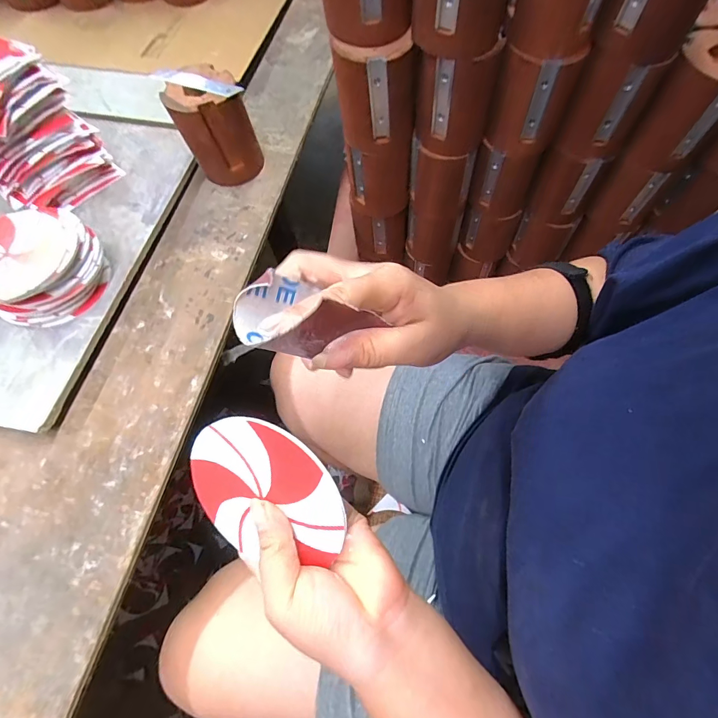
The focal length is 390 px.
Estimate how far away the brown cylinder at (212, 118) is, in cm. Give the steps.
Opposite edges: (184, 69), (248, 182)
Actual span ≈ 15.4 cm
Span in the image = √((248 − 184)² + (182 − 69)²) = 130 px
Distance from the camera = focal length × actual span / span in the image = 390 × 15.4 / 130 = 46.2 cm
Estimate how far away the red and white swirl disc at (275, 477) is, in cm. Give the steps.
Opposite edges: (207, 425), (328, 568)
Actual span ≈ 10.5 cm
Span in the image = √((328 − 207)² + (568 − 425)²) = 187 px
Distance from the camera = focal length × actual span / span in the image = 390 × 10.5 / 187 = 21.9 cm
